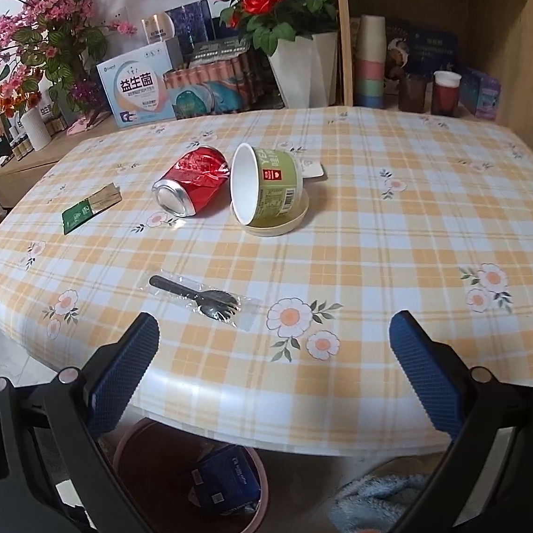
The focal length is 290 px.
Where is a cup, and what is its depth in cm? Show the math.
Pixel: (265, 177)
Edges: (266, 149), (266, 220)
Apparent size = 220 - 149 = 71 px
Real size: about 7.3 cm
Distance = focal length * real size / apparent size = 290 * 7.3 / 71 = 29.8 cm
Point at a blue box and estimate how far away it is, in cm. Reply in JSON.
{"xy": [133, 76], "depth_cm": 67.1}
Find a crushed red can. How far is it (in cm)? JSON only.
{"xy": [190, 187], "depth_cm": 32.7}
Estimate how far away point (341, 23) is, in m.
0.44
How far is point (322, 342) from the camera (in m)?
0.22
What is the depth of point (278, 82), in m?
0.61
